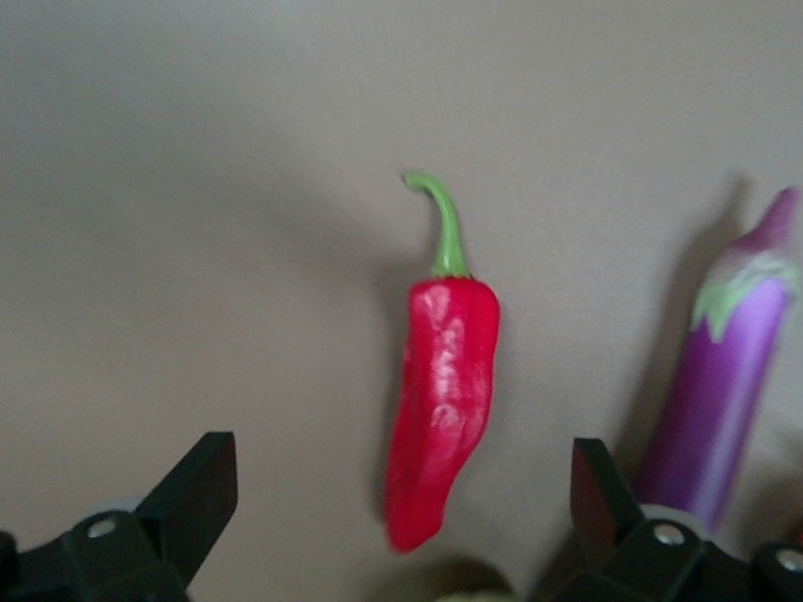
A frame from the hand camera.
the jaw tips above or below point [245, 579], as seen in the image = above
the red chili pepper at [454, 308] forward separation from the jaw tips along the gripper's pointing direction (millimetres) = 69
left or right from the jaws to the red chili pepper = right
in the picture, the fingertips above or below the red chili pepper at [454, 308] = below
